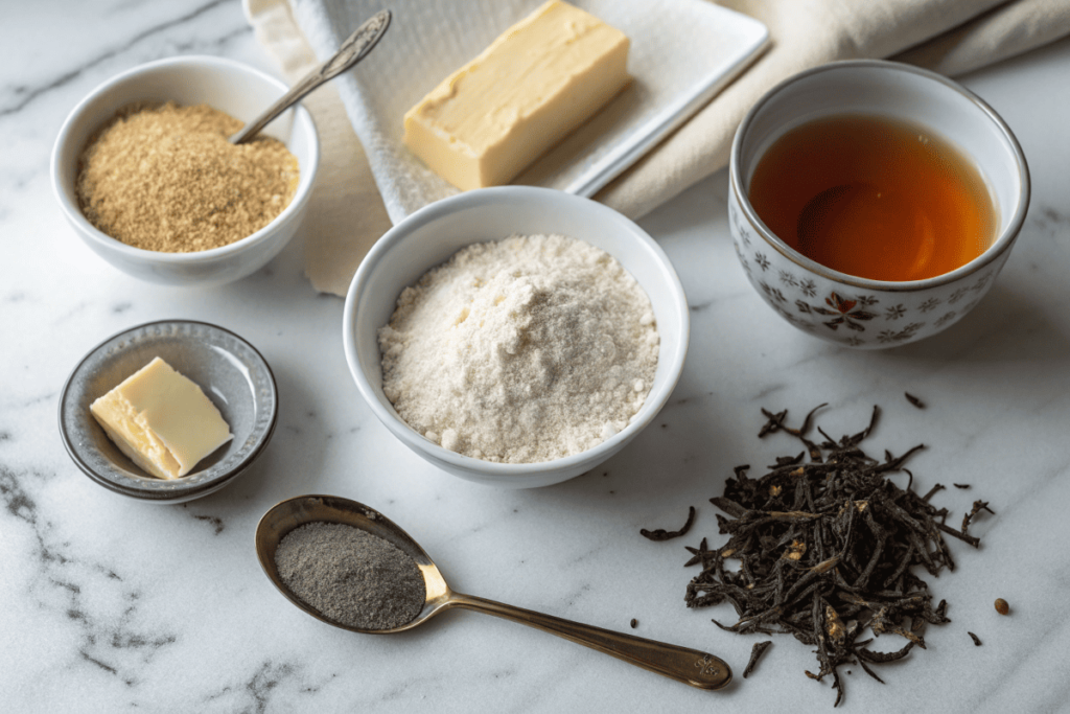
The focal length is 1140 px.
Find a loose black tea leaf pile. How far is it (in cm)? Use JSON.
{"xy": [829, 550], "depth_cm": 34.5}
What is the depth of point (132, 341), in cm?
36.7
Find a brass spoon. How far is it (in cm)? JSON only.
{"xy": [448, 598], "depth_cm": 34.6}
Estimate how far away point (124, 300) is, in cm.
39.7
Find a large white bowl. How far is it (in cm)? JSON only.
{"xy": [496, 225], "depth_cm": 37.6}
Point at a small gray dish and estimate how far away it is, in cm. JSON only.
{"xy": [201, 365], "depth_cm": 37.4}
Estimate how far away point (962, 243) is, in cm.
36.7
